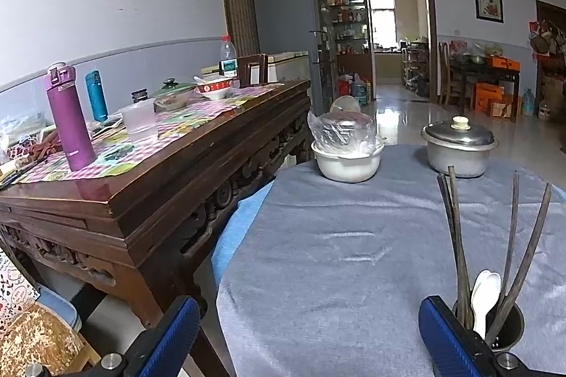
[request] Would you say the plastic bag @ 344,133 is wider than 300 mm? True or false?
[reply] False
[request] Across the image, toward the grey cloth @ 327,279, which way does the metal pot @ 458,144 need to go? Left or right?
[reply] left
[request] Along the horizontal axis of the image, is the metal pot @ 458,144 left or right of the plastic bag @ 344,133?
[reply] right
